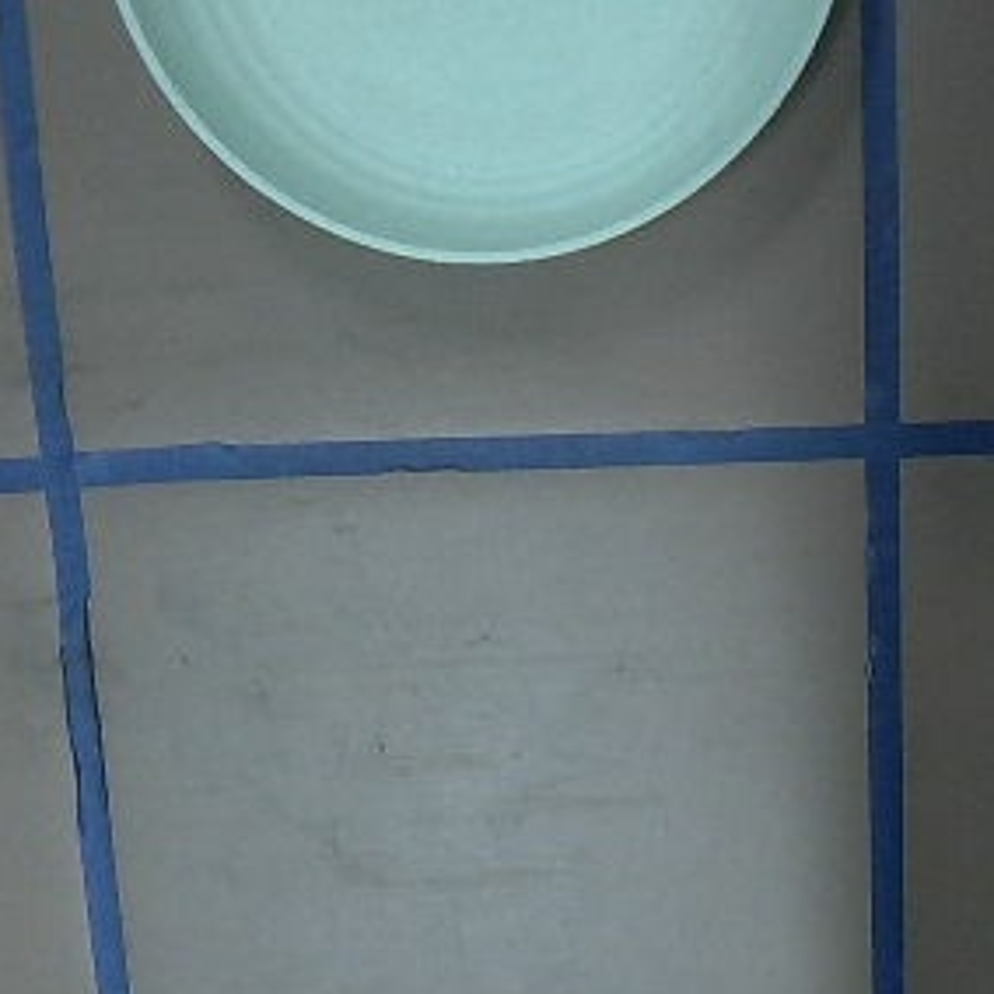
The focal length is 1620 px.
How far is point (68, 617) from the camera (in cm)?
48.4
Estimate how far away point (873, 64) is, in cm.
44.7
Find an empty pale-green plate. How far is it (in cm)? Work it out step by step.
Position in the image: (470, 5)
Edges: (138, 47), (813, 47)
Apparent size = 813 - 138 = 675 px
Physical size ≈ 17.9 cm
Depth = focal length × physical size / apparent size = 1620 × 17.9 / 675 = 43.0 cm
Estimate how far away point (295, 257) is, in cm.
46.1
